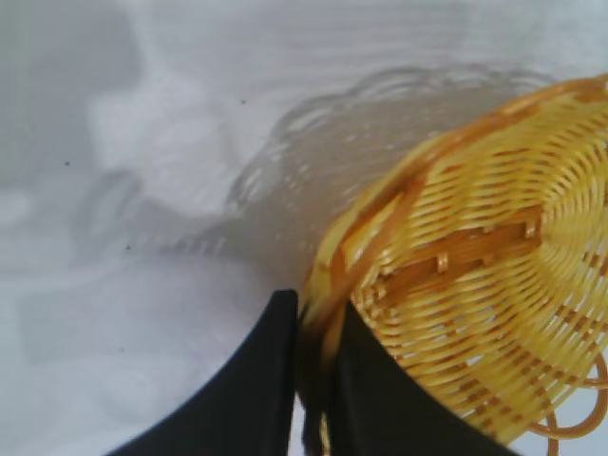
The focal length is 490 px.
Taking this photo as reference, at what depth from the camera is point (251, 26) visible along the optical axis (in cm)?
14.5

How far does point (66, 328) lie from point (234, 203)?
0.195 ft

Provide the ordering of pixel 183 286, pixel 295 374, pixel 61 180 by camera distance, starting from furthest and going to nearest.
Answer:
1. pixel 183 286
2. pixel 61 180
3. pixel 295 374

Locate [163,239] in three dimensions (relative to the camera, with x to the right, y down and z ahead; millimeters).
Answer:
(-44, 7, 147)

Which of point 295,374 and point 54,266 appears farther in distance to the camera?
point 54,266

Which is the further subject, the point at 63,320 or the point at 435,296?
the point at 435,296

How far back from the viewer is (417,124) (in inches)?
6.76

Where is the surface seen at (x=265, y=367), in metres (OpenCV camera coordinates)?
(-0.008, 0.026, 0.085)

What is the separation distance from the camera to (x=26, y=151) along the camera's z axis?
127mm

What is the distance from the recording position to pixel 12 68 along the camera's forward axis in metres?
0.122

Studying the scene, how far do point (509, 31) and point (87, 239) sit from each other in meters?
0.160

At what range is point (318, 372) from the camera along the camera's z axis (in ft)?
0.352

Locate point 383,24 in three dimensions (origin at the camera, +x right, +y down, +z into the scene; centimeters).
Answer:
(2.4, -6.2, 15.9)

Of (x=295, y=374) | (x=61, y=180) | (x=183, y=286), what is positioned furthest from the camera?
(x=183, y=286)

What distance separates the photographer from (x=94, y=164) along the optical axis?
135 millimetres

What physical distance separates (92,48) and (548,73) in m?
0.163

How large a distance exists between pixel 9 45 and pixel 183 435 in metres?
0.107

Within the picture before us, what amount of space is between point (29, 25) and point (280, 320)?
0.095 meters

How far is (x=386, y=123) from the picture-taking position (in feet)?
0.545

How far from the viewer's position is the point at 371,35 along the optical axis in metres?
0.158

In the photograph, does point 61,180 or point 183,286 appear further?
point 183,286

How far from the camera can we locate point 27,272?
0.133 metres
